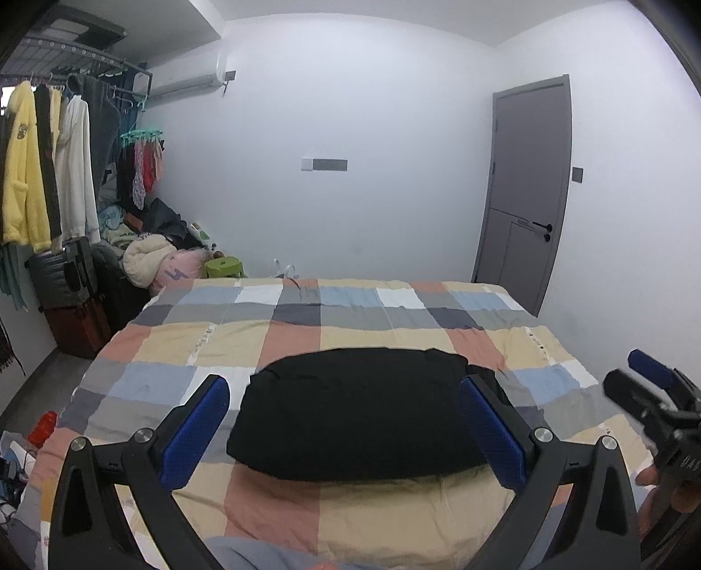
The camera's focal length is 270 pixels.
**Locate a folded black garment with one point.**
(x=362, y=411)

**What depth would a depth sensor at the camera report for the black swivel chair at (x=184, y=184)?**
Not in this picture

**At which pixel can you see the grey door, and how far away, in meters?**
(x=527, y=188), 1.57 m

